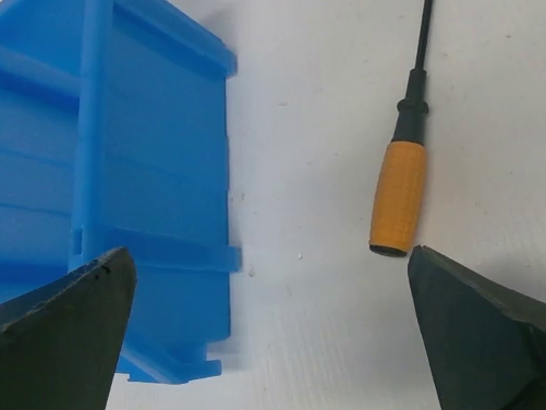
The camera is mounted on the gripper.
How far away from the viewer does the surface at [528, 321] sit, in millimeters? 86
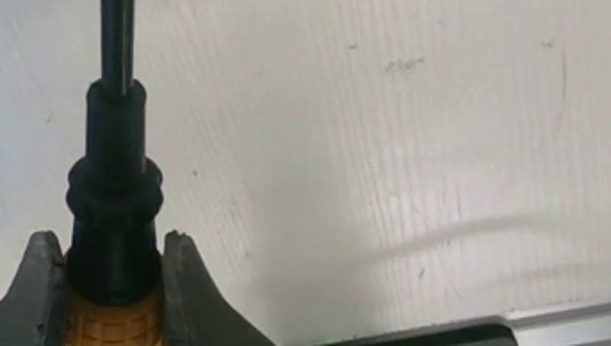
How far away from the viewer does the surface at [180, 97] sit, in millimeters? 350
